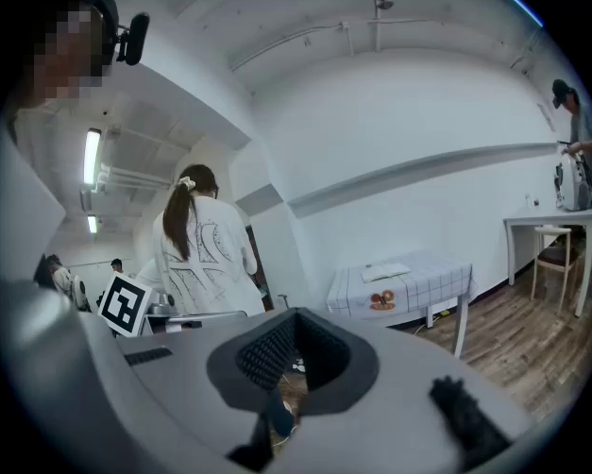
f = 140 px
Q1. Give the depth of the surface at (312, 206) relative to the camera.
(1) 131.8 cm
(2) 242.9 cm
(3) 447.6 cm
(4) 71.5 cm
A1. 1

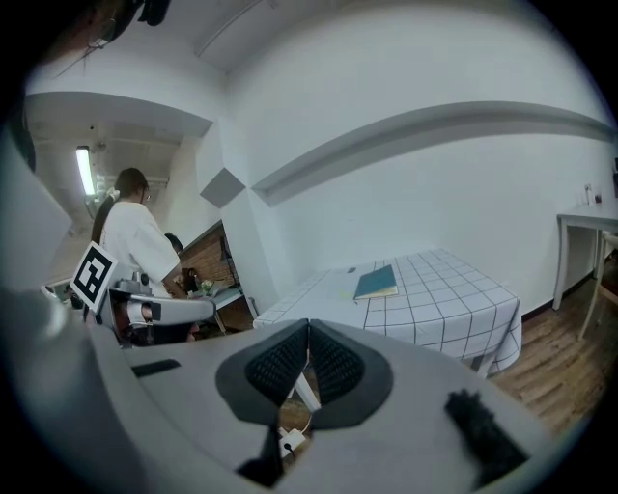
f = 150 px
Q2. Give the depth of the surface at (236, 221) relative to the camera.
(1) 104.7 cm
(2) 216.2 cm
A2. 1

